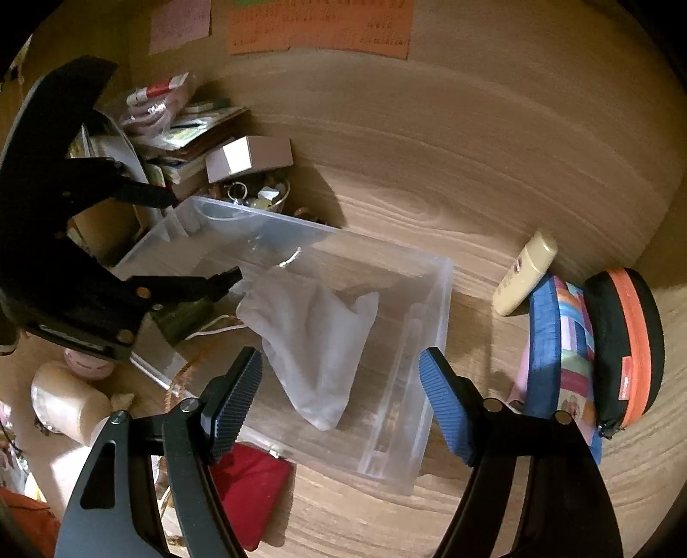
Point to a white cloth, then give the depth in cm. [318, 338], 17.0 centimetres
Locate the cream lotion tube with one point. [524, 275]
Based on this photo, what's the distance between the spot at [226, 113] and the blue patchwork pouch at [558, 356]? roughly 39.9 centimetres
